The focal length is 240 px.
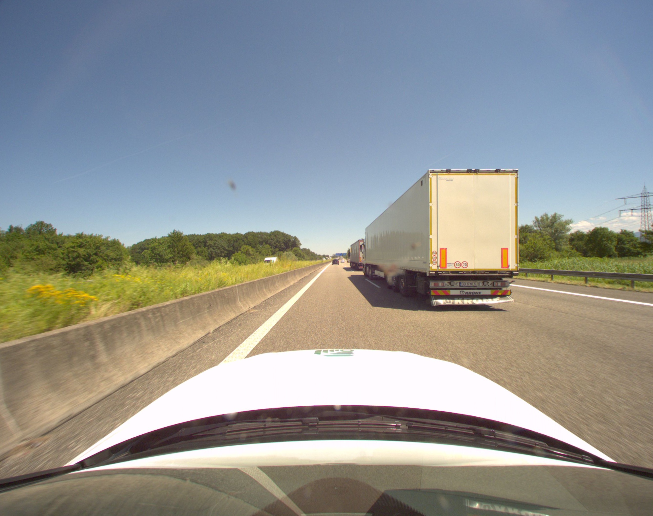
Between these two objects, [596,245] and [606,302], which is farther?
[596,245]

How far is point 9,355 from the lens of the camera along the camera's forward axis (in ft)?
7.01

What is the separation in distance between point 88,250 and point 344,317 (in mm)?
55340

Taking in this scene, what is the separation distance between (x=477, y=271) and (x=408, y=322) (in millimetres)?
2087

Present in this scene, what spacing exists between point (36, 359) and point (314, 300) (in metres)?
7.22

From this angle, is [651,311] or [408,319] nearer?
[408,319]

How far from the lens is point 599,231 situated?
6507 centimetres

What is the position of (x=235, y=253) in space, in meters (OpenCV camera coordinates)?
(-28.43, -0.83, 72.38)

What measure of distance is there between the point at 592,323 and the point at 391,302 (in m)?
4.78

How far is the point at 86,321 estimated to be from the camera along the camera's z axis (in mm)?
2925

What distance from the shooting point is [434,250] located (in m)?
6.54

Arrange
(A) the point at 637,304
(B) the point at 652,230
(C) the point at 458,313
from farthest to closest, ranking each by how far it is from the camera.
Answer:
(B) the point at 652,230, (A) the point at 637,304, (C) the point at 458,313

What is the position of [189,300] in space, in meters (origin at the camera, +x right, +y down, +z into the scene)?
(-2.79, 0.86, 4.81)

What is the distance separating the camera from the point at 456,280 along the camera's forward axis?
376 inches

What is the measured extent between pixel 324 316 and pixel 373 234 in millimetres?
10818

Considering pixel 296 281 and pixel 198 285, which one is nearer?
pixel 198 285

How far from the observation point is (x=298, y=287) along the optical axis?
1338 cm

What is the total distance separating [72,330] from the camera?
266 cm

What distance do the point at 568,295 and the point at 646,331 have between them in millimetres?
5693

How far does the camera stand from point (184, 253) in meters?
65.3

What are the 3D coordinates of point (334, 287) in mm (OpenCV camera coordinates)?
(188, 1672, 13242)

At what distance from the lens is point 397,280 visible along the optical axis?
10.8 meters

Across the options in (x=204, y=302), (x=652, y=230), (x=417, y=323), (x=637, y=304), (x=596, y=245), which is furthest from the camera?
(x=596, y=245)
